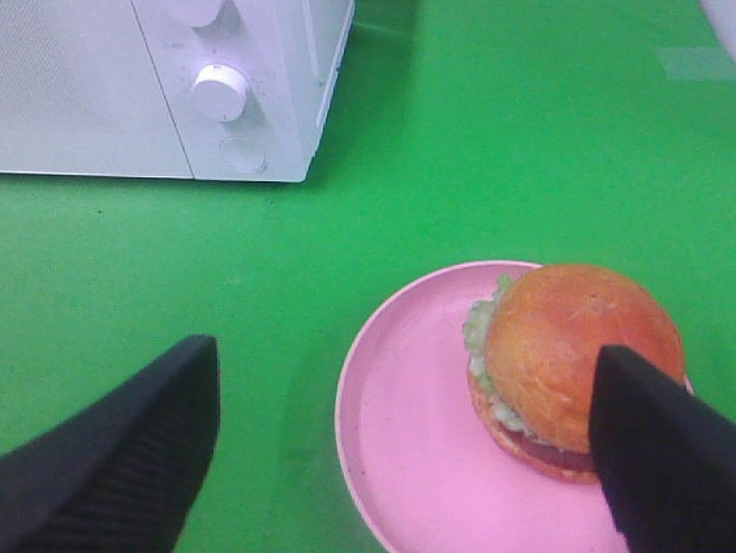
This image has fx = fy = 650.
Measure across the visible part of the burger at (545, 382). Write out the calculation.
True span ≈ 11.4 cm
Endpoints: (494, 436), (640, 285)
Span in the image = √((640 - 494)² + (436 - 285)²) = 210 px
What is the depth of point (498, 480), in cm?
36.5
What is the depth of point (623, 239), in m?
0.487
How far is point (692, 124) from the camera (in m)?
0.574
